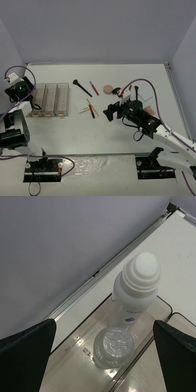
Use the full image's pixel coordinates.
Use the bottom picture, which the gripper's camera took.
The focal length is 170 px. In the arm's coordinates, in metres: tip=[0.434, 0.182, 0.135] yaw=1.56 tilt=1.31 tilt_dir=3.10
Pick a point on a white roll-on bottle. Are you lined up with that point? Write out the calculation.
White roll-on bottle: at (136, 290)
Where the gripper would land if it went straight down: (103, 327)
Offset right in the picture ≈ 0.025 m
Offset up in the picture ≈ 0.023 m
Picture right, in the arm's axes = (cos(yaw), sin(yaw)) = (cos(1.56), sin(1.56)) = (0.011, 1.000)
Picture up, in the arm's axes = (-sin(yaw), cos(yaw)) = (-1.000, 0.011)
Move = offset right · picture right + offset up · picture up = 0.025 · (0.011, 1.000) + 0.023 · (-1.000, 0.011) = (-0.023, 0.025) m
Target = tip + move = (0.434, 0.182) + (-0.023, 0.025) = (0.411, 0.207) m
Length of the move = √((-0.023)² + 0.025²) = 0.034 m
Lined up (within 0.02 m)? 0.034 ≥ 0.02, so no
